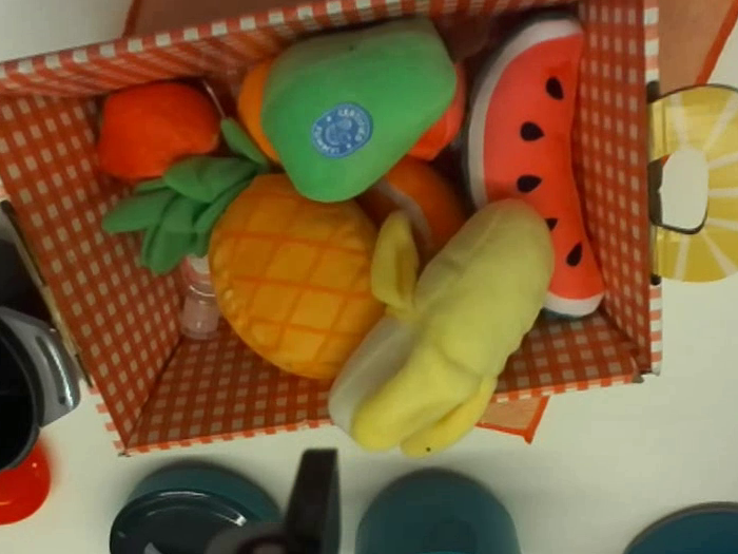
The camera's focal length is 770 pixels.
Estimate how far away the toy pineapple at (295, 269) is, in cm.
33.3
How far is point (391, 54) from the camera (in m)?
0.29
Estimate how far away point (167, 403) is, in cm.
39.2
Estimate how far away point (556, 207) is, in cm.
35.1
